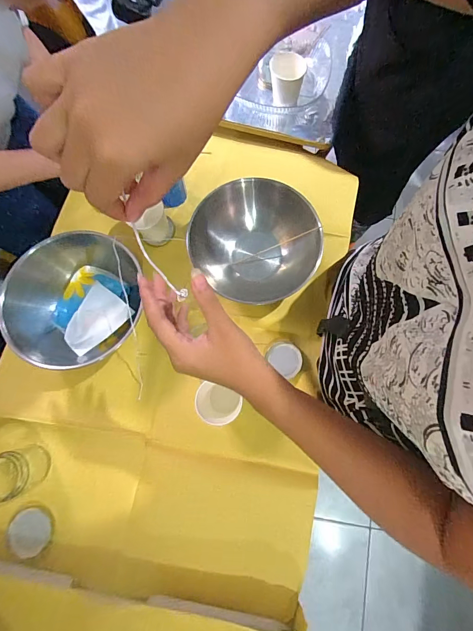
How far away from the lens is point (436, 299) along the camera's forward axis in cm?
22.0

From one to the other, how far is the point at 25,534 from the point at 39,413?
7.22 inches

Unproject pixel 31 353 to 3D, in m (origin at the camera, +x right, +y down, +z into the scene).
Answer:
(-0.308, 0.050, 0.564)

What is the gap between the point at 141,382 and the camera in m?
0.647

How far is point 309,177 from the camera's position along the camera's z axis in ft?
2.277

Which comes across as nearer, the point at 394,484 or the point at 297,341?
the point at 394,484

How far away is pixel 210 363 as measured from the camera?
313 mm

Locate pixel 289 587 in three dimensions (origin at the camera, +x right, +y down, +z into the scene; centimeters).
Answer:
(9.3, 43.1, 57.7)

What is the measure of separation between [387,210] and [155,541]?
1005mm

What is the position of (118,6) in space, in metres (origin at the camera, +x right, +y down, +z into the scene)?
(-0.151, -0.405, 0.414)

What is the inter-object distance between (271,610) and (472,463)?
1.803 feet

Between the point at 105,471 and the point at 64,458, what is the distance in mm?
75

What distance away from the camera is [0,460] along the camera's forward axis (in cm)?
59.8

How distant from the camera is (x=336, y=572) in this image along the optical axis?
1.209m

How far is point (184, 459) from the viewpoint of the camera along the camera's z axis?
624 millimetres

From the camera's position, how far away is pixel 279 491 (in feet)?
1.980

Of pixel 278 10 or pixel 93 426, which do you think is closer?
pixel 278 10

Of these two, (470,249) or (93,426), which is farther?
(93,426)

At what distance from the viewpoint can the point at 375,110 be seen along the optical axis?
685 mm

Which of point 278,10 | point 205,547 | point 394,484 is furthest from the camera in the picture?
point 205,547

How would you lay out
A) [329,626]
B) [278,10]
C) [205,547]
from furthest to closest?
[329,626] > [205,547] > [278,10]

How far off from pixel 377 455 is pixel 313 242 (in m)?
0.386

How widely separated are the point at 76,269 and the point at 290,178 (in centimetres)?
46.3
